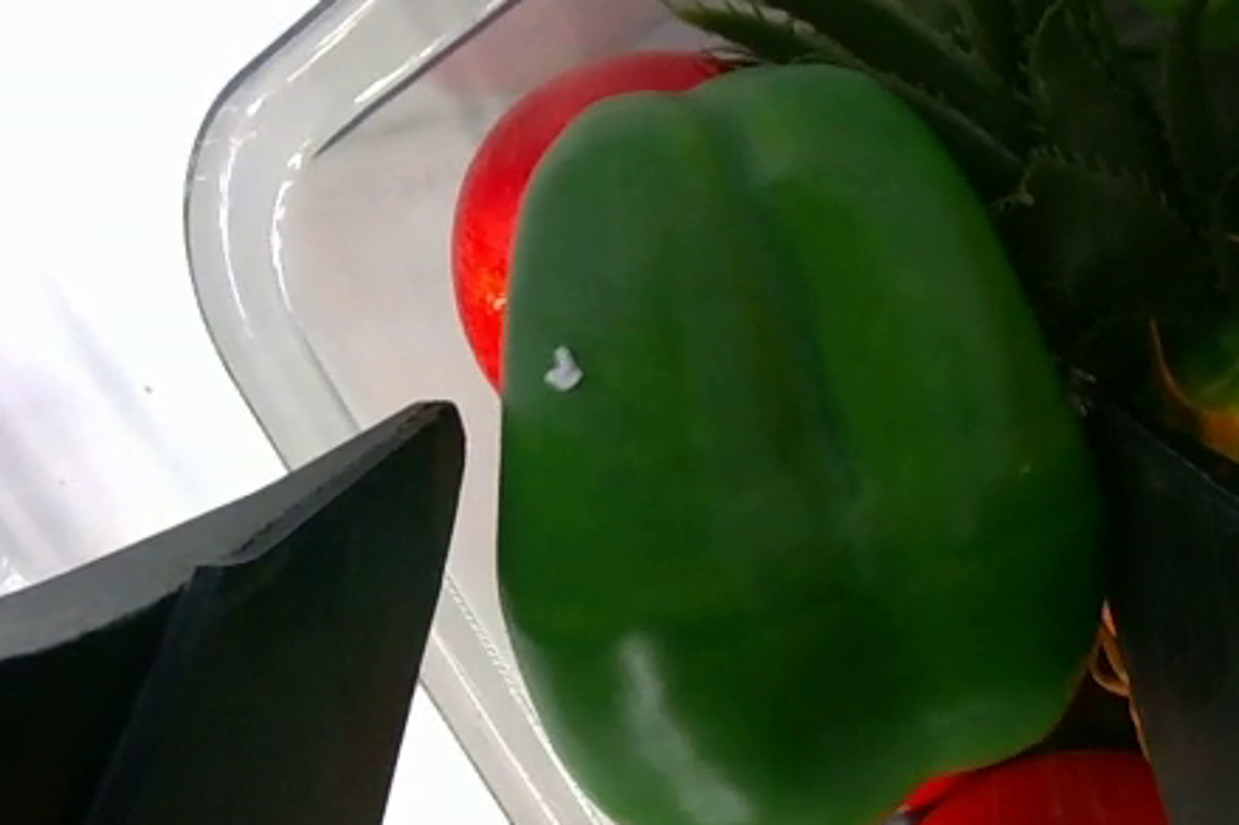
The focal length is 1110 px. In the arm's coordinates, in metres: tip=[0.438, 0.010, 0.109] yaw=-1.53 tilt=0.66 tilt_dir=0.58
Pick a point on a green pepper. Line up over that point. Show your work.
Green pepper: pixel (803, 516)
Spot straight below the gripper: (766, 426)
Error right in the image ≈ 0.016 m
Error up in the image ≈ 0.005 m (measured in the arm's xy plane; from this camera angle, the point appears below the landing spot)
Image right, in the arm's axes = (cos(yaw), sin(yaw)) = (cos(-1.53), sin(-1.53)) = (0.041, -0.999)
Image up, in the arm's axes = (-sin(yaw), cos(yaw)) = (0.999, 0.041)
Move = error right * image right + error up * image up = 0.016 * (0.041, -0.999) + 0.005 * (0.999, 0.041) = (0.006, -0.016) m
Goal = tip + move = (0.438, 0.010) + (0.006, -0.016) = (0.444, -0.006) m
Distance to move = sqrt(0.006^2 + (-0.016)^2) = 0.017 m
Already lined up (within 0.02 m)? 0.017 < 0.02, so yes
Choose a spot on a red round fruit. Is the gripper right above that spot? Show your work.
Red round fruit: pixel (508, 156)
Spot straight below the gripper: (766, 426)
Error right in the image ≈ -0.060 m
Error up in the image ≈ 0.027 m
Image right, in the arm's axes = (cos(yaw), sin(yaw)) = (cos(-1.53), sin(-1.53)) = (0.041, -0.999)
Image up, in the arm's axes = (-sin(yaw), cos(yaw)) = (0.999, 0.041)
Move = error right * image right + error up * image up = -0.060 * (0.041, -0.999) + 0.027 * (0.999, 0.041) = (0.025, 0.061) m
Goal = tip + move = (0.438, 0.010) + (0.025, 0.061) = (0.463, 0.071) m
Distance to move = sqrt(0.025^2 + 0.061^2) = 0.066 m
Lined up (within 0.02 m)? 0.066 >= 0.02, so no
